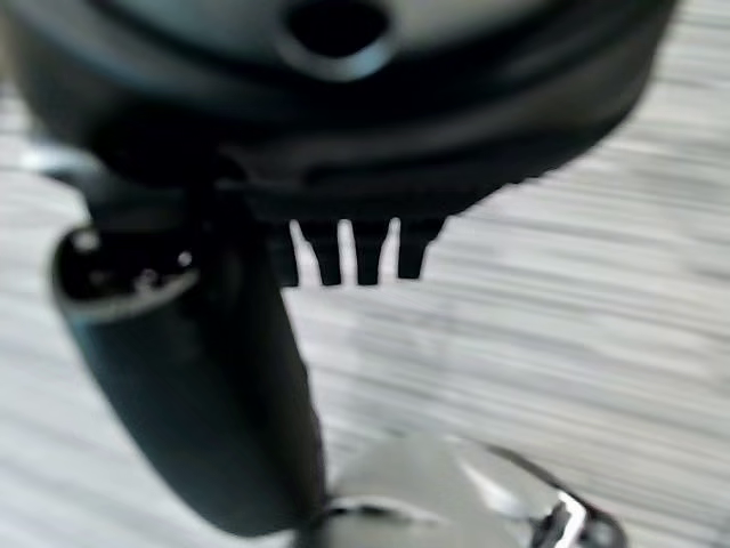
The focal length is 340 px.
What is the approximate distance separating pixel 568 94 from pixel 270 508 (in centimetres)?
11.1

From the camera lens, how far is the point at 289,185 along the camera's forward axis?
0.202 ft

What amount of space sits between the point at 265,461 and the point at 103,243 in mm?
55

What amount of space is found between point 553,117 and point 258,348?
0.221 feet

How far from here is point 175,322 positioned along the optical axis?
56mm

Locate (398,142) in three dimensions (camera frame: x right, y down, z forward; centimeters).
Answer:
(0.6, -2.6, 6.1)

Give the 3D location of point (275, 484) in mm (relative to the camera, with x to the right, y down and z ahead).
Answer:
(-21, 48, 83)

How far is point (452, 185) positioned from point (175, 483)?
8.9 centimetres

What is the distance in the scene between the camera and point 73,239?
61 mm

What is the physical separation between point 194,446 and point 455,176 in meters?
0.07

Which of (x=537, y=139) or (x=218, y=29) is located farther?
(x=537, y=139)

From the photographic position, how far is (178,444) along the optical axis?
0.218ft

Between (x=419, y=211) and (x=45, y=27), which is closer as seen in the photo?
(x=45, y=27)

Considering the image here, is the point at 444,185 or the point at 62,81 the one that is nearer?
the point at 62,81

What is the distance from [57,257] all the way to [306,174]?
0.05m

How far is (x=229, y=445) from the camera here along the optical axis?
0.07m

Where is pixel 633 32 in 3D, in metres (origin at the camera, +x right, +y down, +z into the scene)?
(0.043, -0.040, 0.054)

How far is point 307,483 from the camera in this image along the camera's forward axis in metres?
0.09

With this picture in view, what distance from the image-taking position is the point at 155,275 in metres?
0.06

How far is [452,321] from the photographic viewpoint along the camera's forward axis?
649mm

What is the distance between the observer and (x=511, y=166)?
0.07 m
